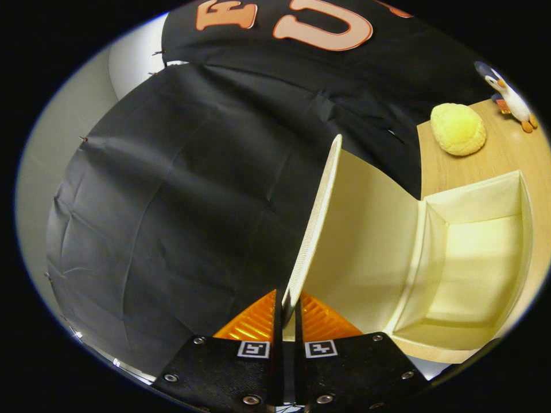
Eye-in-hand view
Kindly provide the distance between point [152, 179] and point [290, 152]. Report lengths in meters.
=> about 0.517 m
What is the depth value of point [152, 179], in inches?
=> about 22.4 in
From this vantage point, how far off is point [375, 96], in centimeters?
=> about 60.2 cm
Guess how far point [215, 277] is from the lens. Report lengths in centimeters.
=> about 54.7 cm
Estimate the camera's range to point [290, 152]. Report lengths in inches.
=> about 26.3 in
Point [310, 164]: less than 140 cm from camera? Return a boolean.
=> true
